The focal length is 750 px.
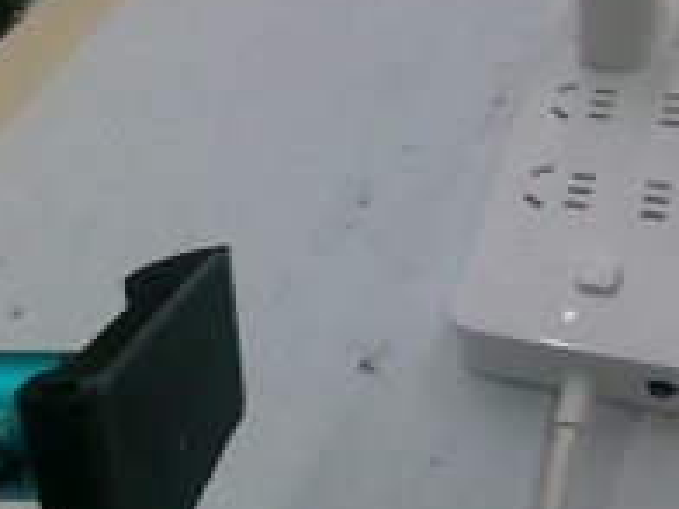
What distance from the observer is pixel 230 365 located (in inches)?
4.22

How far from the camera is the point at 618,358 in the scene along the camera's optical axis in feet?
0.678

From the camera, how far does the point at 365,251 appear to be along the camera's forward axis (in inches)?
11.59

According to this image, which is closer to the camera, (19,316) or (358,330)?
(358,330)

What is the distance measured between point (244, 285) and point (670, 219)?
0.526ft

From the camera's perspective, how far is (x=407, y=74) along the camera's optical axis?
1.158 ft

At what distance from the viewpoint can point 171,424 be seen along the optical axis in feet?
0.287

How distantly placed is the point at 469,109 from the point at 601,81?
6.6 centimetres

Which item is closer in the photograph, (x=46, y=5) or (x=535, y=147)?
(x=535, y=147)

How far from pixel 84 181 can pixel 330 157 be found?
0.118m

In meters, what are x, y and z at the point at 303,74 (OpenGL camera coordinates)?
(-0.016, 0.087, -0.373)

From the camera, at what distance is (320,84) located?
0.364 meters

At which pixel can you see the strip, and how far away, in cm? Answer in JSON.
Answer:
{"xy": [628, 195], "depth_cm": 24.0}

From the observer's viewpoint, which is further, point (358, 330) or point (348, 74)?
point (348, 74)

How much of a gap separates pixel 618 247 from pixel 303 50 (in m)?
0.213

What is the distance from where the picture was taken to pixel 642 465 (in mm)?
214

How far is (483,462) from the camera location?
22.9cm

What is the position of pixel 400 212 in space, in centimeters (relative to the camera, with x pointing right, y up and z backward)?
(2.5, 1.7, -30.2)
